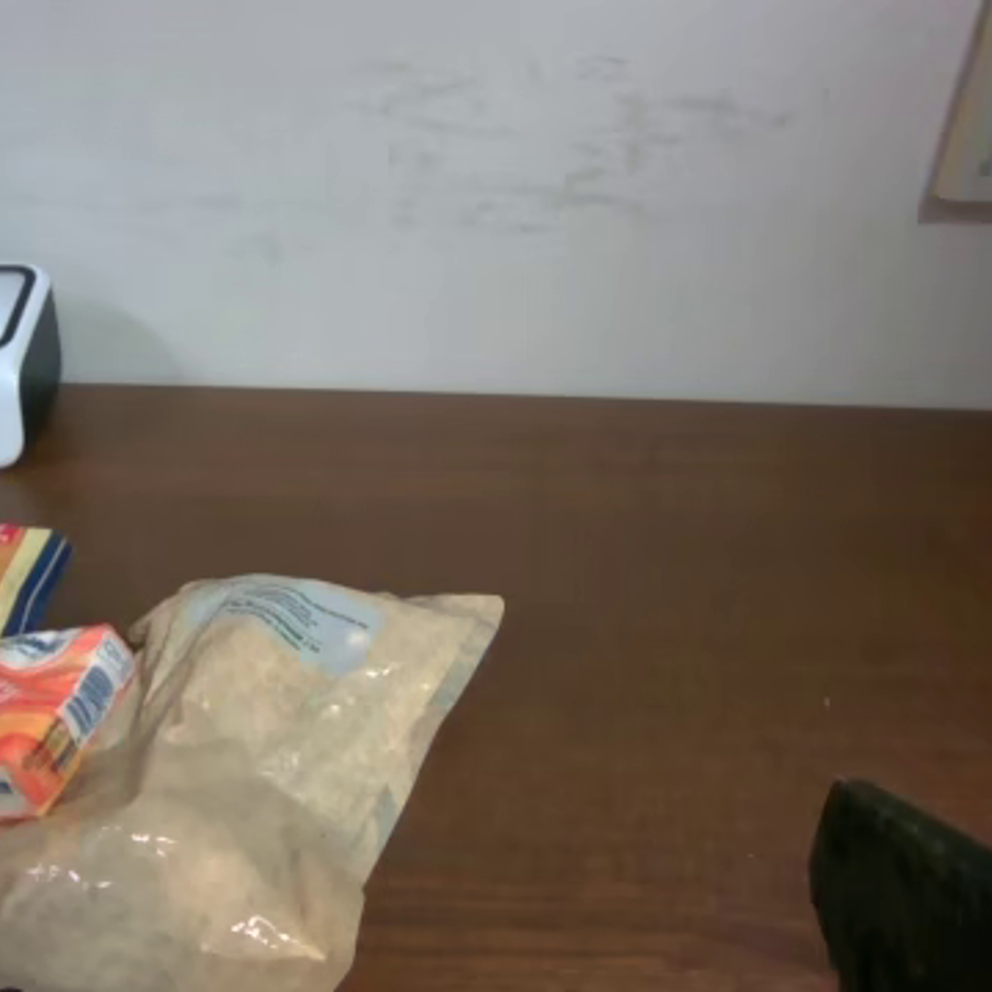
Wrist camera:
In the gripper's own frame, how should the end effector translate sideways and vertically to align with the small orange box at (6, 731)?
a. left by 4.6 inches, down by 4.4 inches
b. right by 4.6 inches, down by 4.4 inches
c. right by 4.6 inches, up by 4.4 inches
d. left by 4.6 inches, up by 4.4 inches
a
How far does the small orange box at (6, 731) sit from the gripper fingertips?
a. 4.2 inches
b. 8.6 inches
b
